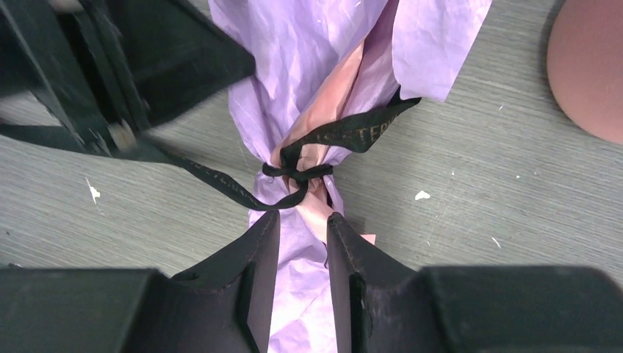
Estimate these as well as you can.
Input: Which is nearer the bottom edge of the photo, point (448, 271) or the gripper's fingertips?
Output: Point (448, 271) is closer to the bottom edge than the gripper's fingertips.
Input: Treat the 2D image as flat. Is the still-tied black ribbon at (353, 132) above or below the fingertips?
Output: The still-tied black ribbon at (353, 132) appears above the fingertips in the 2D image.
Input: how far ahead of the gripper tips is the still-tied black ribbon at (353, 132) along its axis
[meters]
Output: 0.055 meters along the approach axis.
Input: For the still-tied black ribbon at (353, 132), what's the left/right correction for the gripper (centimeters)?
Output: 2.9 centimeters to the right to line up with the still-tied black ribbon at (353, 132).
